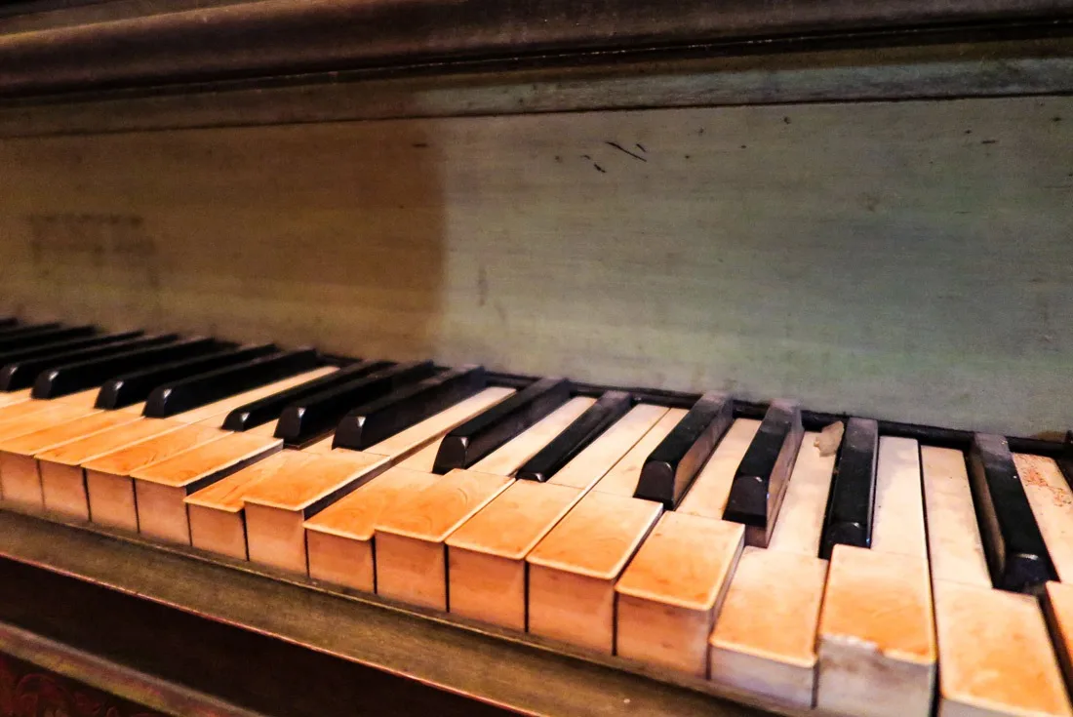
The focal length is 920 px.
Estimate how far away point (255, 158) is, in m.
0.40
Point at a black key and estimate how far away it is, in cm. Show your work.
Position in the image: (111, 367)
Edges: (34, 388), (215, 341)
Apparent span = sqrt((215 - 34)^2 + (388 - 341)^2) = 187 px
Physical span: about 7.5 cm
Depth = focal length * physical span / apparent span = 920 * 7.5 / 187 = 36.9 cm
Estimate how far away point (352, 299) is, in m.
0.40
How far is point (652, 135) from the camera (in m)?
0.33
